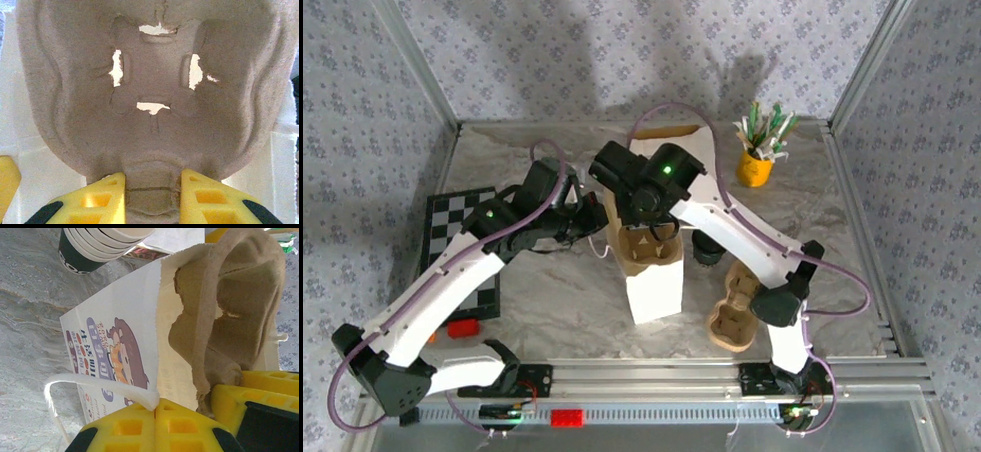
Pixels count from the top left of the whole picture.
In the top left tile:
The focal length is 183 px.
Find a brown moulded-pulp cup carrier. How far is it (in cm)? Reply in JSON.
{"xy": [154, 92], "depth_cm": 11.0}
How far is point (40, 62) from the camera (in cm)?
6.9
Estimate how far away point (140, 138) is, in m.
0.095
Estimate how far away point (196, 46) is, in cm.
10.2
